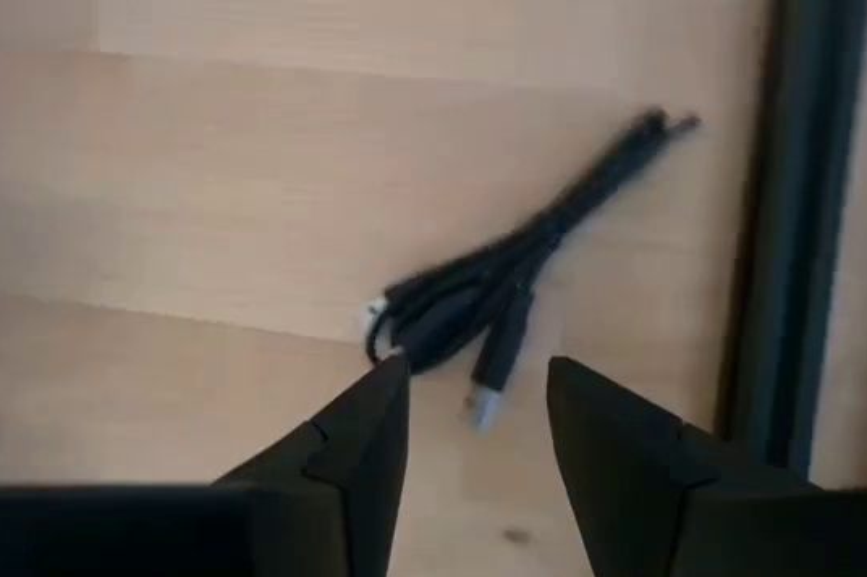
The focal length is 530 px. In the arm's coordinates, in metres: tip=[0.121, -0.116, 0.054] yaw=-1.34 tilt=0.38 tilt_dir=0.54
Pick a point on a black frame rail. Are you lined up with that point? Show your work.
Black frame rail: pixel (819, 29)
Spot straight below the gripper: (492, 346)
Offset right in the image ≈ 0.098 m
Offset up in the image ≈ 0.097 m
Image right, in the arm's axes = (cos(yaw), sin(yaw)) = (cos(-1.34), sin(-1.34)) = (0.229, -0.973)
Image up, in the arm's axes = (-sin(yaw), cos(yaw)) = (0.973, 0.229)
Move = offset right × image right + offset up × image up = 0.098 × (0.229, -0.973) + 0.097 × (0.973, 0.229) = (0.117, -0.073) m
Goal = tip + move = (0.121, -0.116) + (0.117, -0.073) = (0.238, -0.189) m
Distance to move = √(0.117² + (-0.073)²) = 0.138 m
Lined up (within 0.02 m)? 0.138 ≥ 0.02, so no
